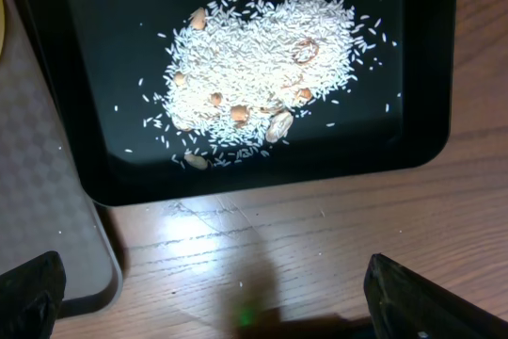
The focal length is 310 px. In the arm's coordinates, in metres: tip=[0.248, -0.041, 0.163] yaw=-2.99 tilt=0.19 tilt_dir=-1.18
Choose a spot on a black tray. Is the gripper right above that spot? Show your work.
Black tray: pixel (420, 141)
Where the gripper would land: (221, 159)
Error right in the picture ≈ 0.152 m
Error up in the picture ≈ 0.020 m
Picture right, in the arm's axes = (cos(yaw), sin(yaw)) = (cos(-2.99), sin(-2.99)) = (-0.989, -0.151)
Picture up, in the arm's axes = (-sin(yaw), cos(yaw)) = (0.151, -0.989)
Move = error right × picture right + error up × picture up = 0.152 × (-0.989, -0.151) + 0.020 × (0.151, -0.989) = (-0.147, -0.043) m
Goal = tip + move = (0.248, -0.041) + (-0.147, -0.043) = (0.101, -0.084) m
Length of the move = √((-0.147)² + (-0.043)²) = 0.153 m
Lined up (within 0.02 m)? 0.153 ≥ 0.02, so no
